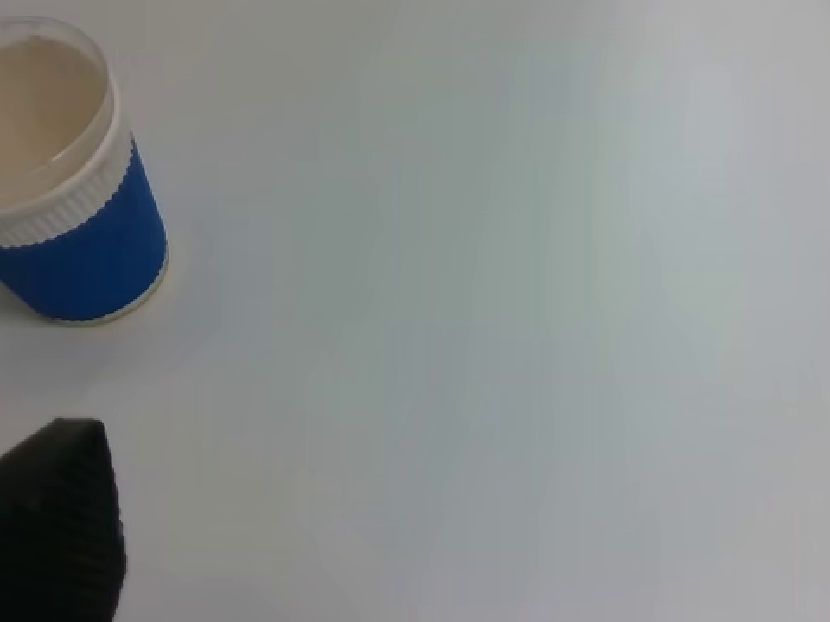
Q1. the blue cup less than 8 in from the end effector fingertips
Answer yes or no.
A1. No

